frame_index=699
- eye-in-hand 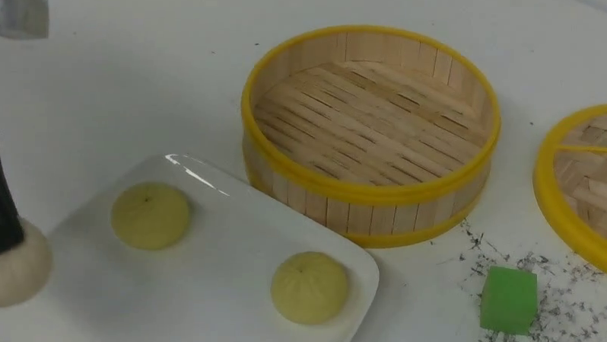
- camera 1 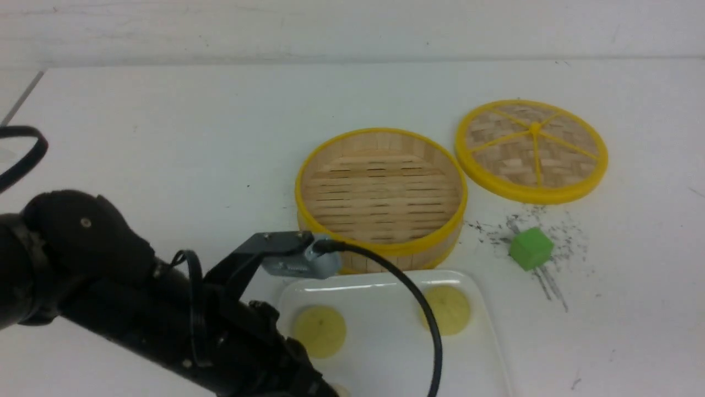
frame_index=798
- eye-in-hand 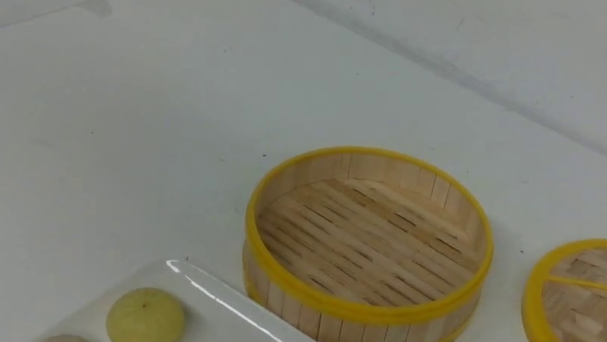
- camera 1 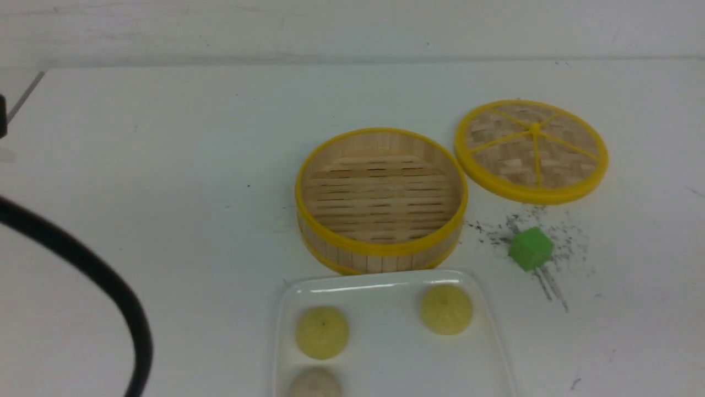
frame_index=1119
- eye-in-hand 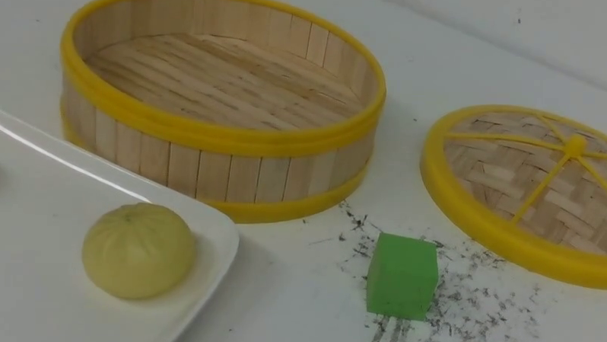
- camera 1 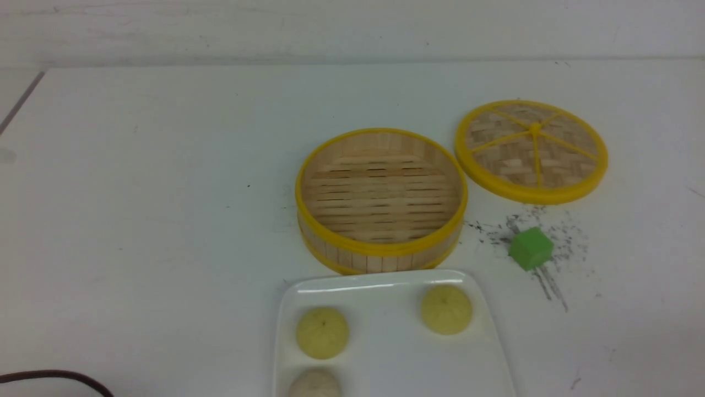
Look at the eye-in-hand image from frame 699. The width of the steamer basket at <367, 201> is 22.6 centimetres.
